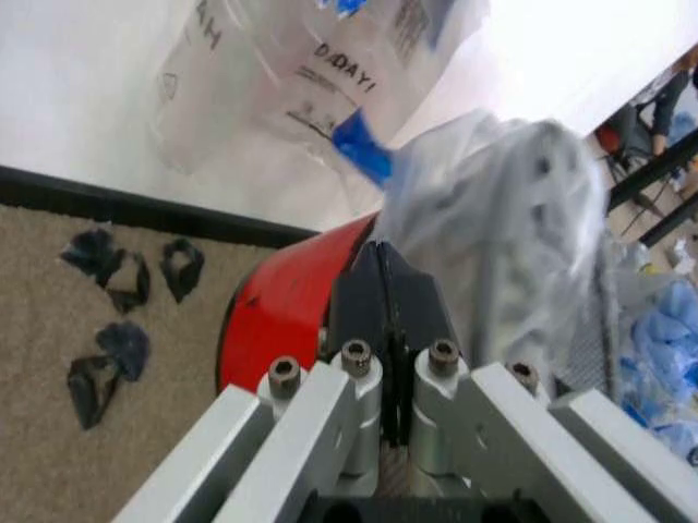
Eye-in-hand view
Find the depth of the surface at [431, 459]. 9.4 cm.
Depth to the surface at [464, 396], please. 8.1 cm.
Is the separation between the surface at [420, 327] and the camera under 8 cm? No.
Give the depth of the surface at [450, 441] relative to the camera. 8.9 cm.
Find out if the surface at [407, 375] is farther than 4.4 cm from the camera Yes.
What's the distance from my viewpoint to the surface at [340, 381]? 7.9 cm.
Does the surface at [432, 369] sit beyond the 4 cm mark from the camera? Yes.
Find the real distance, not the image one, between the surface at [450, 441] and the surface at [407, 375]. 1.7 cm.
